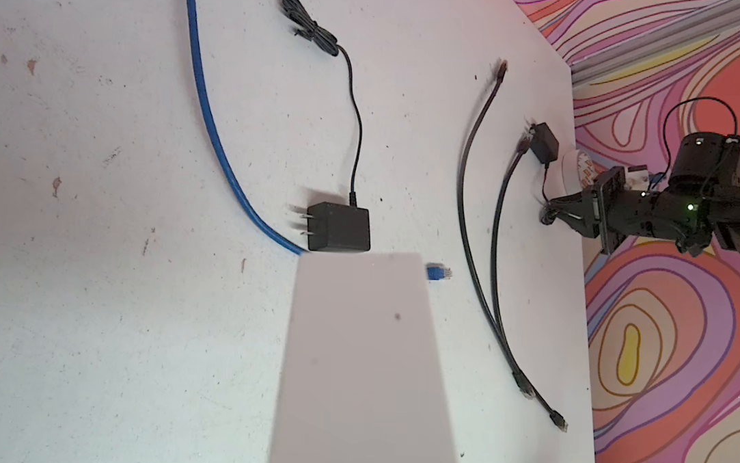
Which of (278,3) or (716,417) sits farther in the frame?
(716,417)

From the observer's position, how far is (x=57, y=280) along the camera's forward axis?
0.806 feet

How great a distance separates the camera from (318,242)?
0.366 m

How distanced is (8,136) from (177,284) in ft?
0.384

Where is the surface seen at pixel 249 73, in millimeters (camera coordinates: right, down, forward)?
(-95, -114, 358)

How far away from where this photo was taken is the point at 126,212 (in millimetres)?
277

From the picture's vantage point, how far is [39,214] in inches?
9.63

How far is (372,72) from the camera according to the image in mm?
467

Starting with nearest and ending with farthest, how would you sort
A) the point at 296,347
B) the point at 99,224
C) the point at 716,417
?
the point at 296,347
the point at 99,224
the point at 716,417

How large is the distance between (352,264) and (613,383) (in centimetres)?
84.4

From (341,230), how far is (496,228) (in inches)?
11.63

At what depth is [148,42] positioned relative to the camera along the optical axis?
0.996 feet

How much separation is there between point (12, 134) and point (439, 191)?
391mm

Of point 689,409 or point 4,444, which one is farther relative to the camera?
point 689,409

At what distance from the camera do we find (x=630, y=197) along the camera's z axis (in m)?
0.620

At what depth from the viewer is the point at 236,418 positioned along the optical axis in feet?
1.012

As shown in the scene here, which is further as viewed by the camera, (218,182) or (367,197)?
(367,197)

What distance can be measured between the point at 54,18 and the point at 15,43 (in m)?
0.027

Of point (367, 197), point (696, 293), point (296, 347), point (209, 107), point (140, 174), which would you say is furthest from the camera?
point (696, 293)

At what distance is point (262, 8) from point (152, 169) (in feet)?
0.543

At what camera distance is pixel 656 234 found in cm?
59.7

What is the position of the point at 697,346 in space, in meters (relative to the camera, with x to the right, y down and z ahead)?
(0.504, 0.167, 0.719)

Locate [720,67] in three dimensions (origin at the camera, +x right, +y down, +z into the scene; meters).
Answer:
(0.585, -0.255, 0.793)
